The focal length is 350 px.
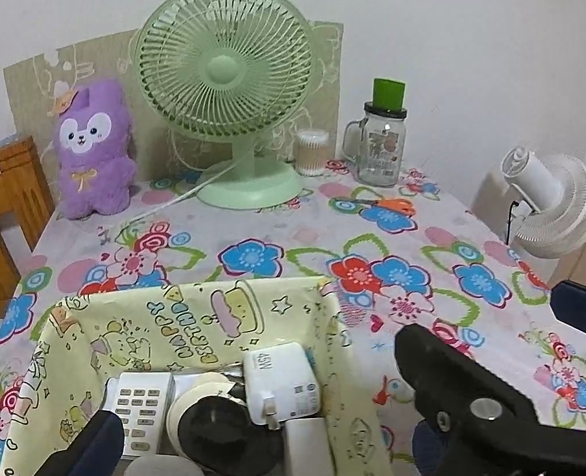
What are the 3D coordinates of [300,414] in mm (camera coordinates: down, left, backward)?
(111, -6, -204)

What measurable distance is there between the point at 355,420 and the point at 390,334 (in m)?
0.17

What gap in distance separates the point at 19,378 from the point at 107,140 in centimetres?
36.1

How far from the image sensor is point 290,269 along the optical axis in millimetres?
398

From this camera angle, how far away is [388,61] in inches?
24.70

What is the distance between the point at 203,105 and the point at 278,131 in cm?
27.2

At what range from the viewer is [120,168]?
49.2 cm

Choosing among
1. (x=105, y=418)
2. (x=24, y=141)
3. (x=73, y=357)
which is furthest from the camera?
(x=24, y=141)

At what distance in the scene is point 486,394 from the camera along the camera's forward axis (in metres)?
0.07

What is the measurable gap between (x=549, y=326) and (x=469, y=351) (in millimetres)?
152

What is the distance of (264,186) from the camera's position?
530mm

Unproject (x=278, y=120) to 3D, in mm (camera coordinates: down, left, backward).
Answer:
(-154, 16, -440)

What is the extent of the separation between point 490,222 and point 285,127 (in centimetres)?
69.3

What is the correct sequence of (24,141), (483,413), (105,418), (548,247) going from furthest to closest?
(548,247), (24,141), (105,418), (483,413)

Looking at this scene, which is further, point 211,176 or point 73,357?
point 211,176

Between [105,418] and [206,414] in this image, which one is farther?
[206,414]

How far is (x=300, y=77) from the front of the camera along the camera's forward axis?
0.40 meters

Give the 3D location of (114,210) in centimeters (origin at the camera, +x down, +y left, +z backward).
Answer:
(-5.4, 27.5, -50.3)

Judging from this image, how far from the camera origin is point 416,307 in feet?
1.17

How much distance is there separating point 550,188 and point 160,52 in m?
0.82

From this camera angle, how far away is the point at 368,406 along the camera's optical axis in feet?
0.51

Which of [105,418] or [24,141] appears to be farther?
[24,141]

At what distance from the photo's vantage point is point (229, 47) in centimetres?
35.4
